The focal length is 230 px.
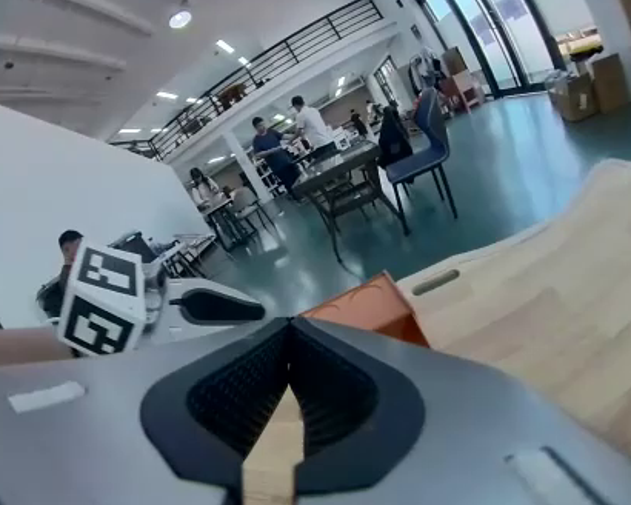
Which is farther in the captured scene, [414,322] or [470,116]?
[470,116]

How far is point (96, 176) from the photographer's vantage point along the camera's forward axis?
96.59 inches

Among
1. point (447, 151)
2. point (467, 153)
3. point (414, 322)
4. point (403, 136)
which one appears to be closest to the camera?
point (414, 322)

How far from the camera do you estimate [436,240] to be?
1347mm

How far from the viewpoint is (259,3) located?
3.699 meters

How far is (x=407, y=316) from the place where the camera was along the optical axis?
1.387ft

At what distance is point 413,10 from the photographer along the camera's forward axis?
9.809 ft

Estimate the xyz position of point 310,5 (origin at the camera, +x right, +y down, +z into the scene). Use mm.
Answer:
(-1, -6095, 3870)

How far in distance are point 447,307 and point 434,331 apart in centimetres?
6.3

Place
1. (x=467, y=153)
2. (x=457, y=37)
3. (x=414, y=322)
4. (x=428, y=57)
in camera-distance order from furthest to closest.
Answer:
(x=428, y=57) > (x=457, y=37) > (x=467, y=153) > (x=414, y=322)

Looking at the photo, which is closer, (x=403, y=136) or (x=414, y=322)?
(x=414, y=322)

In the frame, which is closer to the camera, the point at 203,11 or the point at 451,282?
the point at 451,282

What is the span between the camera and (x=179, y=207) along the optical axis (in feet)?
13.425

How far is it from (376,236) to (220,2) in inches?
268.49

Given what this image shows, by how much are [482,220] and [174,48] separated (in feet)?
24.357

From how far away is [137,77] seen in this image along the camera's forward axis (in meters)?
4.211

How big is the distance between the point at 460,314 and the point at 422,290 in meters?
0.118

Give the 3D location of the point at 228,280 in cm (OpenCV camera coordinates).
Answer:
(-96.6, 33.9, 254.2)

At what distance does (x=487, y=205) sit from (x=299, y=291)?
1.390m

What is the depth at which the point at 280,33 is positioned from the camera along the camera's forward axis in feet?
14.176

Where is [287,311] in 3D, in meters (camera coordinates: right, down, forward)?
(-0.184, 0.395, 1.553)

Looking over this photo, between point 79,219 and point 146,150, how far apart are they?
16.010ft

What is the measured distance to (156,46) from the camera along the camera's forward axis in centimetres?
382.6
